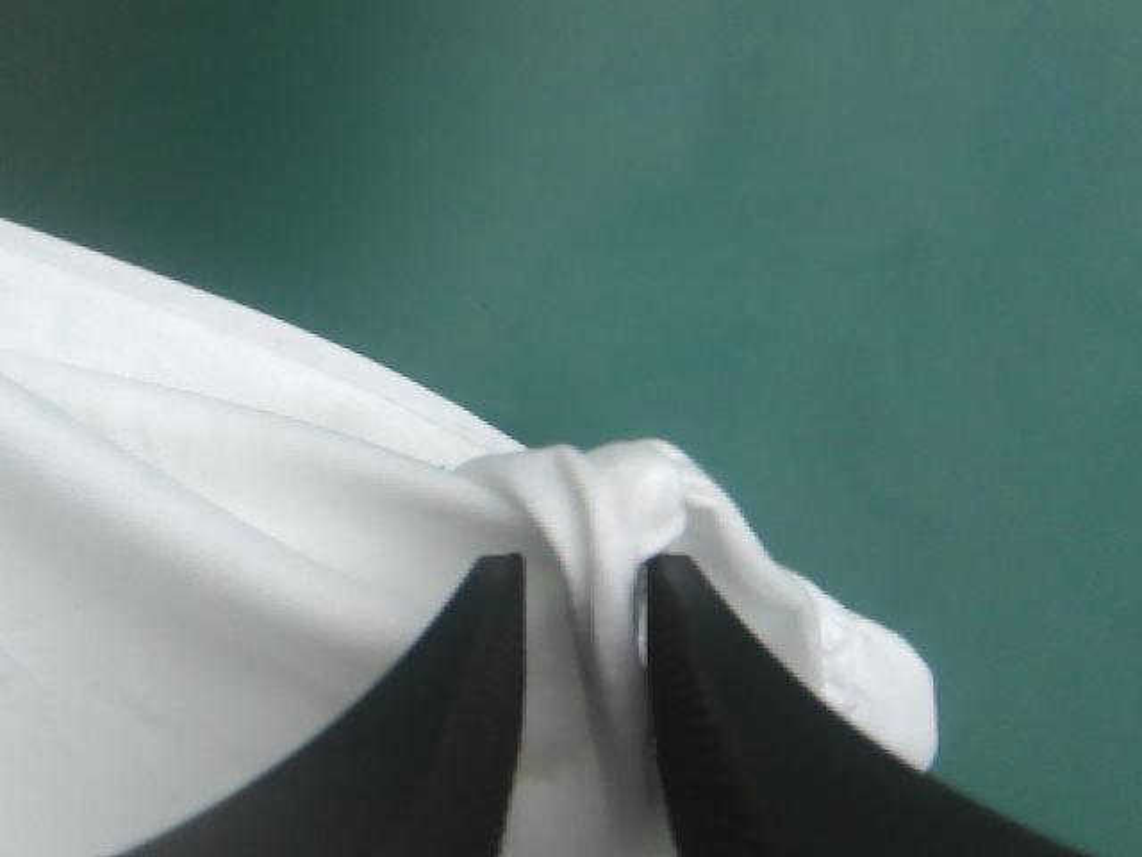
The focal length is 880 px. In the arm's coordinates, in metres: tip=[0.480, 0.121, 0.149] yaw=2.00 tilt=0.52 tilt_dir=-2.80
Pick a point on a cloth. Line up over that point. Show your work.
Cloth: at (227, 490)
Going straight down, the gripper lands at: (558, 587)
Gap right in the image ≈ -0.062 m
Gap up in the image ≈ 0.018 m
Image right, in the arm's axes = (cos(yaw), sin(yaw)) = (cos(2.00), sin(2.00)) = (-0.416, 0.909)
Image up, in the arm's axes = (-sin(yaw), cos(yaw)) = (-0.909, -0.416)
Move = gap right × image right + gap up × image up = -0.062 × (-0.416, 0.909) + 0.018 × (-0.909, -0.416) = (0.009, -0.064) m
New position = tip + move = (0.480, 0.121) + (0.009, -0.064) = (0.489, 0.057) m
Distance to move = √(0.009² + (-0.064)²) = 0.065 m
Lined up before the move (within 0.02 m)? 0.065 ≥ 0.02, so no
